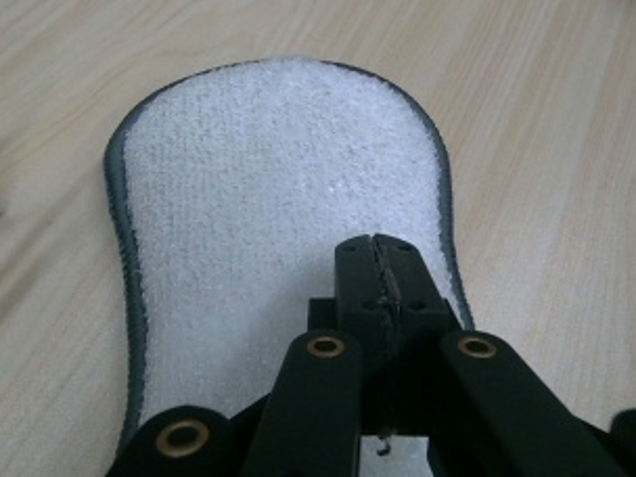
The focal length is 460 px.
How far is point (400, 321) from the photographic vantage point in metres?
0.08

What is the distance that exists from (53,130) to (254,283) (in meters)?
0.08

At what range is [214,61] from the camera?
16.1 cm

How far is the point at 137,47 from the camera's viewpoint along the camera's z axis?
0.16 meters

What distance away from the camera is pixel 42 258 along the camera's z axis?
126mm

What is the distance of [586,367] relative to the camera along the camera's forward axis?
130 mm

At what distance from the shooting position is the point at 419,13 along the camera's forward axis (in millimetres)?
183

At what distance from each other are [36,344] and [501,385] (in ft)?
0.37

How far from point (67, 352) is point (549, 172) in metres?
0.16

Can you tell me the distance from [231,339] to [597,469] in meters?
0.08

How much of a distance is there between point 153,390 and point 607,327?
0.433 feet

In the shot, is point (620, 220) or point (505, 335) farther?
point (620, 220)

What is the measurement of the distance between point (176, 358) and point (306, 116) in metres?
0.08

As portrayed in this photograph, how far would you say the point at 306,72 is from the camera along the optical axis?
0.16 metres

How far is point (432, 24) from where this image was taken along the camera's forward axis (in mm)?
182

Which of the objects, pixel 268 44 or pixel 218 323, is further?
pixel 268 44

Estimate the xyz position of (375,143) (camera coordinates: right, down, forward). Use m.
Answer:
(0.019, -0.031, 0.147)

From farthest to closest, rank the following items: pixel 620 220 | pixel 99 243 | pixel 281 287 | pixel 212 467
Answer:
1. pixel 620 220
2. pixel 99 243
3. pixel 281 287
4. pixel 212 467

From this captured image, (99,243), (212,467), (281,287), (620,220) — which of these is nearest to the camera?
(212,467)

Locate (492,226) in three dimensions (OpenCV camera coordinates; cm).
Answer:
(5.7, -0.4, 14.5)

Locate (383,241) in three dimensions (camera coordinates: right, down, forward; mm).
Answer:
(15, 1, 100)

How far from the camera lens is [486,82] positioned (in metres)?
0.17

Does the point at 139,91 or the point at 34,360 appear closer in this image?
the point at 34,360
